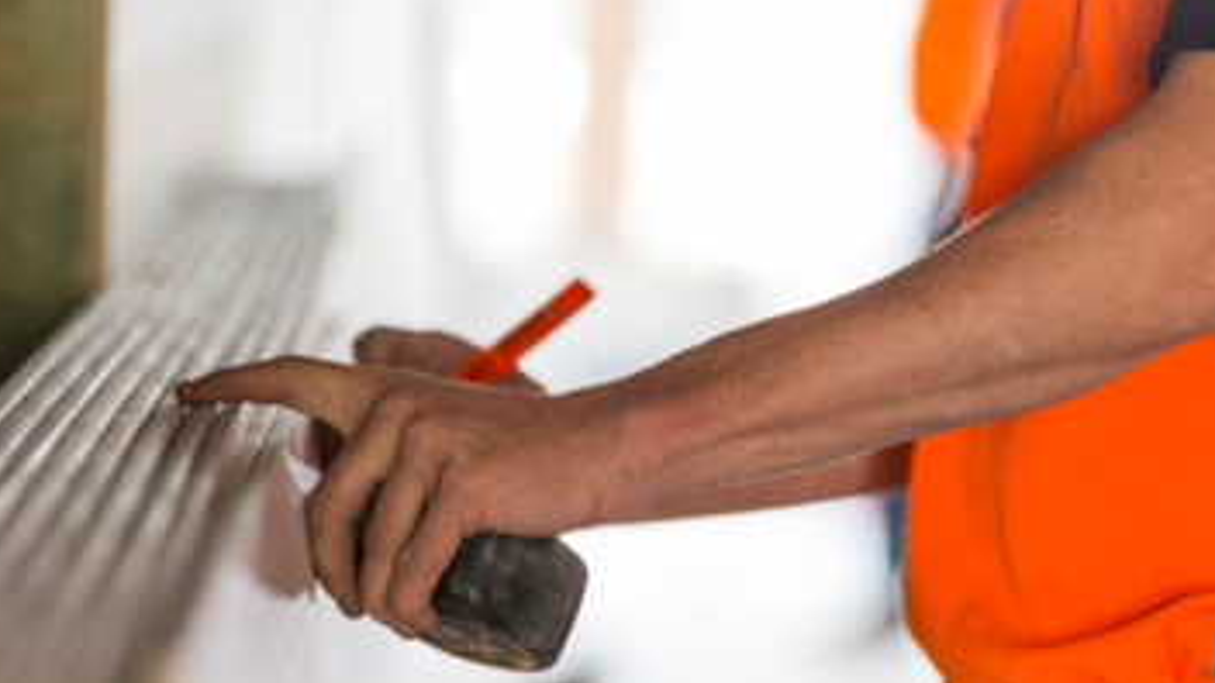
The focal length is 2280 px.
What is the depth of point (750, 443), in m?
0.781
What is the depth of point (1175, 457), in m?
0.897
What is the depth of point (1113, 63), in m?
0.895
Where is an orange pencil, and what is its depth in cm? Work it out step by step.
Location: (522, 336)
Endpoints: (457, 381), (588, 288)
Size in pixels = sqrt((588 - 457)**2 + (381 - 288)**2) = 161 px
Physical size ~ 6.4 cm
Distance = focal length * physical size / size in pixels = 2280 * 6.4 / 161 = 90.6 cm
